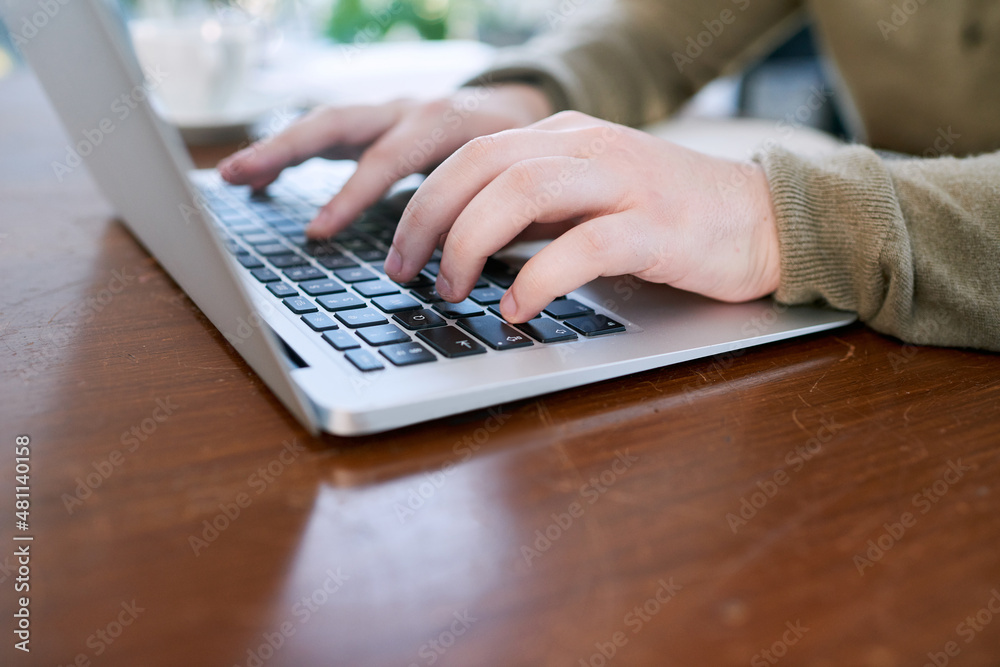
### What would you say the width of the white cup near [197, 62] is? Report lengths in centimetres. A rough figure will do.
9 centimetres

